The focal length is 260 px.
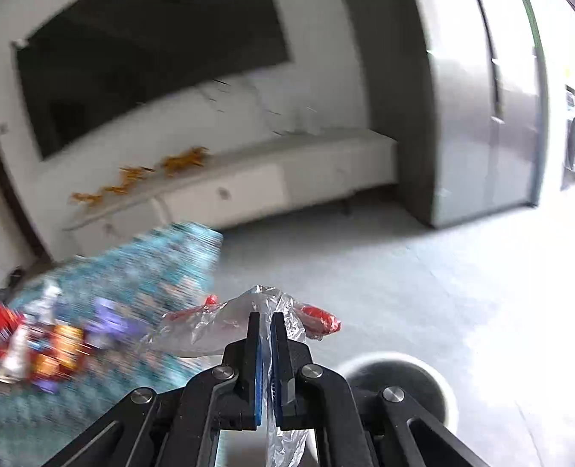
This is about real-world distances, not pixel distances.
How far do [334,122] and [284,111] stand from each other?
301 mm

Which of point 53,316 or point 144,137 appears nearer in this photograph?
point 53,316

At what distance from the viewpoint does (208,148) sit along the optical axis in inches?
52.62

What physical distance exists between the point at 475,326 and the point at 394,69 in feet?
3.594

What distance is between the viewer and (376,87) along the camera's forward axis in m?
1.195

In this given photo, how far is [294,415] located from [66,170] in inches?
70.21

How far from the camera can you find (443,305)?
766mm

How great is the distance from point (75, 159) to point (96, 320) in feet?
4.733

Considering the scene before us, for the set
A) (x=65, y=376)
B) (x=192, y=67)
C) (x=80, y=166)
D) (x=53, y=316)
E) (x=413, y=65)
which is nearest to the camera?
(x=65, y=376)

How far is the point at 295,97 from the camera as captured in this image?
1.289 metres

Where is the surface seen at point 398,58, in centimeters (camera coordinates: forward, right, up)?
(90.0, 50.6, 77.8)

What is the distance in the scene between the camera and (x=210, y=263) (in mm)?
445

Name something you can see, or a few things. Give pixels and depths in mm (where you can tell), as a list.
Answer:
- teal patterned rug (140, 263): 434 mm
- clear plastic wrapper (213, 325)
- bin (389, 358): 408 mm
- white low cabinet (269, 182): 1197 mm

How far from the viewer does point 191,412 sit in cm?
5.5

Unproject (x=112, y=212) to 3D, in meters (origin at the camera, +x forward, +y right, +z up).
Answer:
(1.095, -0.861, 0.121)

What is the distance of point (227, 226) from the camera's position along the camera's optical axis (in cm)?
129.8

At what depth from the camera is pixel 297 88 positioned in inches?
49.84

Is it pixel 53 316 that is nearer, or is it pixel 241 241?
pixel 53 316
